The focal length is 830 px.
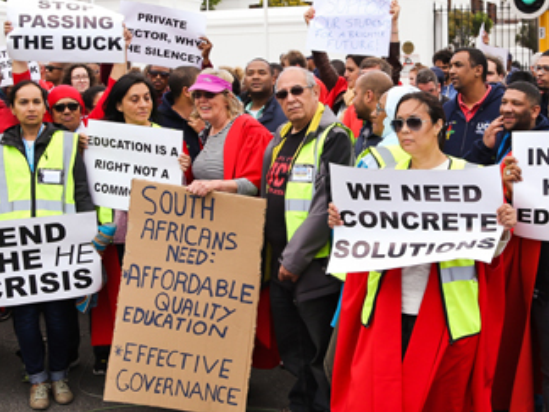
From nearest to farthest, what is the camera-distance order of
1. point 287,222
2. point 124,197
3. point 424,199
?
point 424,199 < point 287,222 < point 124,197

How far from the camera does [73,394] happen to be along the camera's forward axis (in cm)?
578

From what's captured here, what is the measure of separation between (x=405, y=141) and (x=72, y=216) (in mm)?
2590

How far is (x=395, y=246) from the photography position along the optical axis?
12.7 feet

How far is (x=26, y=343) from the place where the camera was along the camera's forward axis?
5730mm

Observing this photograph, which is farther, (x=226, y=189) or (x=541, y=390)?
(x=226, y=189)

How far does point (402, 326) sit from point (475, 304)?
1.18ft

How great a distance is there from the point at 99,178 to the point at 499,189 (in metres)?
2.99

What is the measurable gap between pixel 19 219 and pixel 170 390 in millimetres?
1490

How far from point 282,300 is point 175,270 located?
0.70 m

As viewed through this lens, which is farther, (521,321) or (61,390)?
(61,390)

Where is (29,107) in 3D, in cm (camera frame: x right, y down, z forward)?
(-157, -64, 561)

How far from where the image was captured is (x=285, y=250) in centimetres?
473

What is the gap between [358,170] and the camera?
399cm

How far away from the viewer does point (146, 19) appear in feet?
26.6

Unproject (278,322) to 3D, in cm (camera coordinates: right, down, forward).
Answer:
(3, 70, 506)

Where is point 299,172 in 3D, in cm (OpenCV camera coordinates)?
(14, -20, 478)

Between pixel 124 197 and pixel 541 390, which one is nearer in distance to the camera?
pixel 541 390

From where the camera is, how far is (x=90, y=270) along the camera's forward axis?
5.72 metres

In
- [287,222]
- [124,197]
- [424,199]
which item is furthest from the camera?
[124,197]

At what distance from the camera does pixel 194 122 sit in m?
6.56

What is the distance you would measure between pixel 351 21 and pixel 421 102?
5108 millimetres

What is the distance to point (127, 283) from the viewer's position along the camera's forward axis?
5.35m
